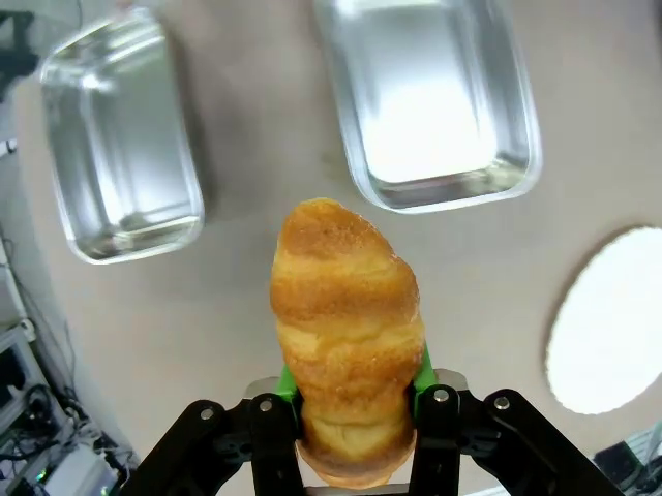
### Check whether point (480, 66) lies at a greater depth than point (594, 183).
No.

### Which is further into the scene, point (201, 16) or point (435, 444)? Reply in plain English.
Of point (201, 16) and point (435, 444), the camera is farther from point (201, 16).

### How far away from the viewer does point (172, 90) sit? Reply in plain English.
Point (172, 90) has a depth from the camera of 264 millimeters.

